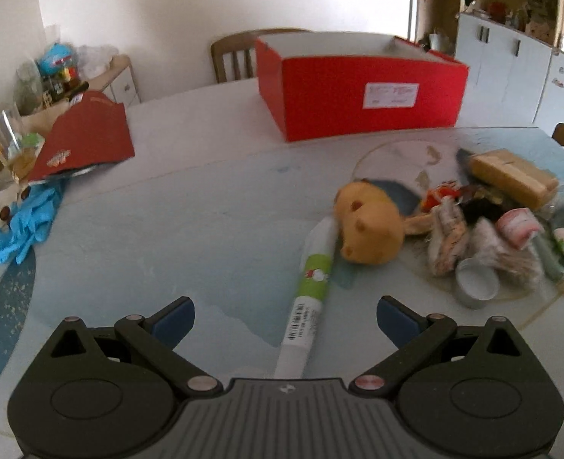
**Point to a red paper bag, then give the depth in cm.**
(x=88, y=141), 34.0 cm

**Give the pixel coordinates of the green-and-white tube.**
(x=309, y=301)

**Locate the small round tin with one point.**
(x=476, y=286)

**camera to the open red box at pixel (x=362, y=99) distance pls
Tell me briefly.**
31.3 cm.

**If you measured straight from the point at (x=174, y=249) to the point at (x=433, y=214) with a ruler, what would you get? Tell me briefly.**
21.1 cm

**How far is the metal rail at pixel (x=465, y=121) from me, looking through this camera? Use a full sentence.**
This image doesn't seem to have a metal rail in it.

